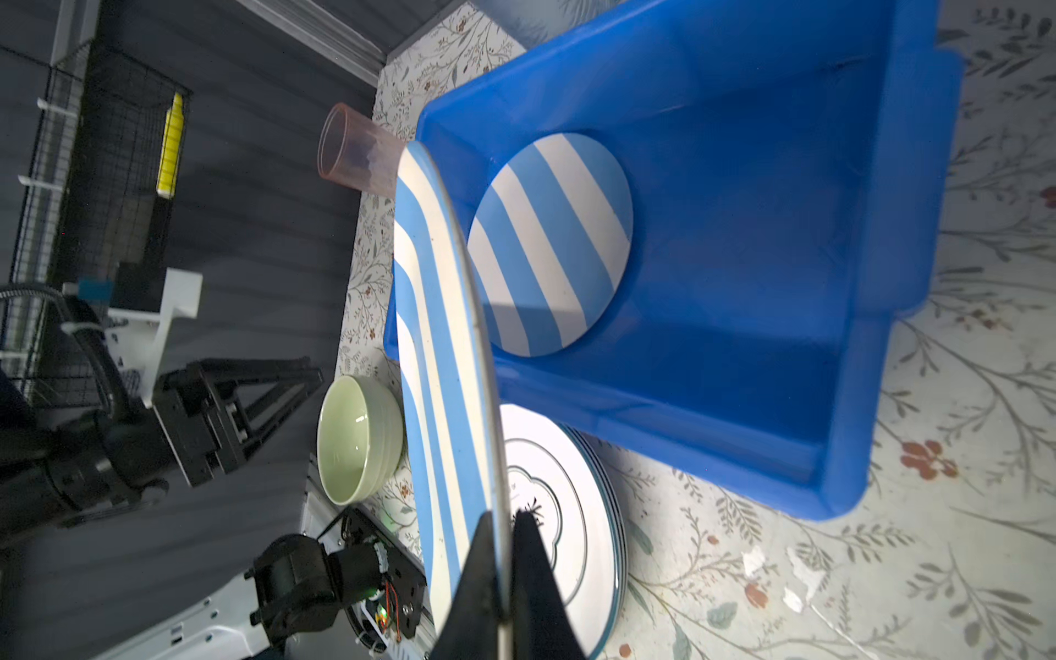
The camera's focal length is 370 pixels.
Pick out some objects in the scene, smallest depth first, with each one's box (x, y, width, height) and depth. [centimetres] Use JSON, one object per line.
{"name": "blue plastic bin", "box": [417, 0, 544, 519], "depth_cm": 23.5}
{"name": "white plate", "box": [501, 404, 124, 254], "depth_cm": 31.7}
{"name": "blue striped round coaster", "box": [468, 134, 164, 222], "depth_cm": 34.7}
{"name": "yellow marker", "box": [156, 94, 28, 105], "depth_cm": 44.0}
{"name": "light green bowl", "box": [317, 376, 87, 130], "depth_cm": 56.0}

